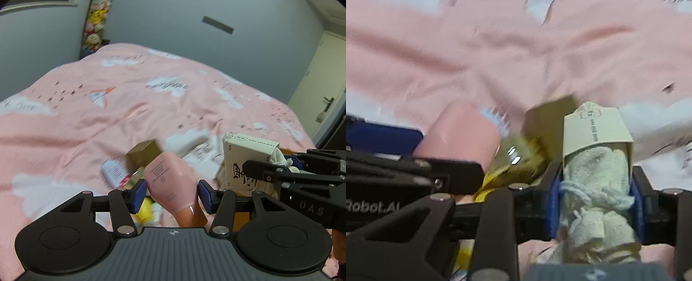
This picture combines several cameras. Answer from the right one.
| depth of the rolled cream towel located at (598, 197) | 119mm |
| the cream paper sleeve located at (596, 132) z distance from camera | 141mm |
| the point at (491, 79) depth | 419mm |
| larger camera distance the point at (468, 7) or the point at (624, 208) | The point at (468, 7) |
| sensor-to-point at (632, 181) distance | 125mm |
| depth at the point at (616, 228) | 111mm |
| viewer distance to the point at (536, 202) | 108mm |
